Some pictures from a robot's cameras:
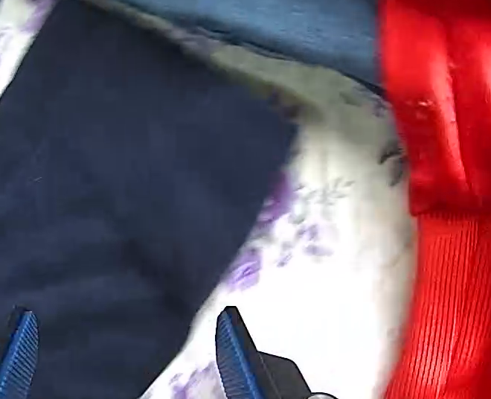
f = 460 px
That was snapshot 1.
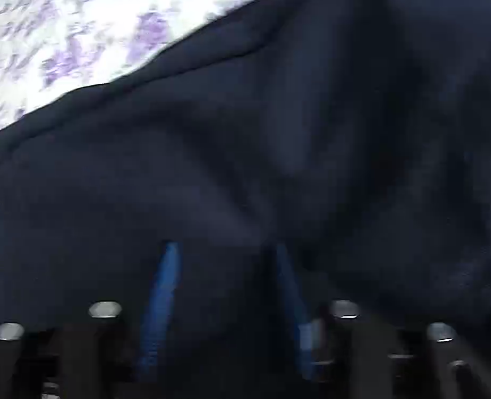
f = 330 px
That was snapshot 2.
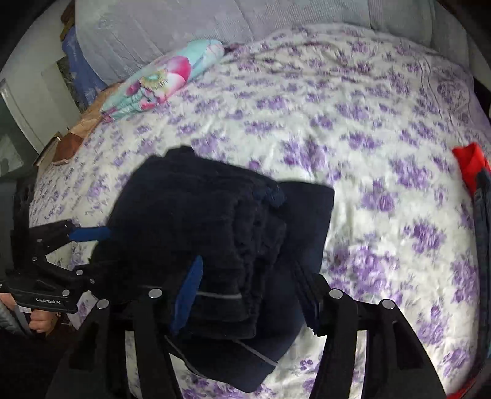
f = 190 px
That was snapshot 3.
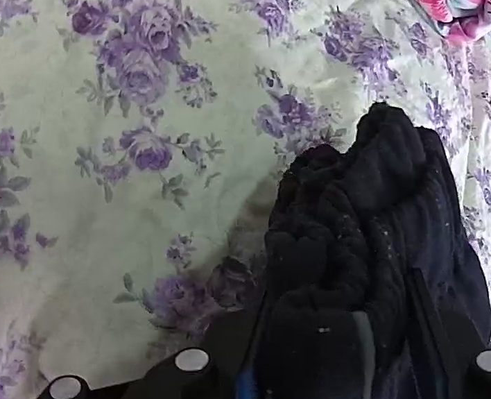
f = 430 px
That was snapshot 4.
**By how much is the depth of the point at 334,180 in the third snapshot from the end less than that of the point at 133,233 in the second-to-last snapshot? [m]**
0.063 metres.

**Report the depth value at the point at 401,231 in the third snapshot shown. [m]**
~0.155 metres.

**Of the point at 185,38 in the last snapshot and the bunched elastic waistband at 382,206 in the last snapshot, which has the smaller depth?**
The bunched elastic waistband at 382,206 in the last snapshot.

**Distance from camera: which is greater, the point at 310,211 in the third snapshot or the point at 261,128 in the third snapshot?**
The point at 261,128 in the third snapshot.

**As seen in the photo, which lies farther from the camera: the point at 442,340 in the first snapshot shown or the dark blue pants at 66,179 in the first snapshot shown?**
The dark blue pants at 66,179 in the first snapshot shown.

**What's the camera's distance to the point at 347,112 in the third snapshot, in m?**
~0.280 metres.

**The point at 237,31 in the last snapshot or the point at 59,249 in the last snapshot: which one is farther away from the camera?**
The point at 237,31 in the last snapshot.

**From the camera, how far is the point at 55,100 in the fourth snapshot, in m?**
~0.135 metres.

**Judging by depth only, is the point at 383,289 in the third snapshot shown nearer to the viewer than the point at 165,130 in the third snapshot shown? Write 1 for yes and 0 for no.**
1

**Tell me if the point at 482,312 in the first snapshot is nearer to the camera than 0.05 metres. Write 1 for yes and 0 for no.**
0

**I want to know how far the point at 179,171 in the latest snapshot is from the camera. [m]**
~0.159 metres.

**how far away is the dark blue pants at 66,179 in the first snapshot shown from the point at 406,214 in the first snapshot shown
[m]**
~0.151 metres.

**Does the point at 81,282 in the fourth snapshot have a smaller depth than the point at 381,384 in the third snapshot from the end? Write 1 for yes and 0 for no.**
0

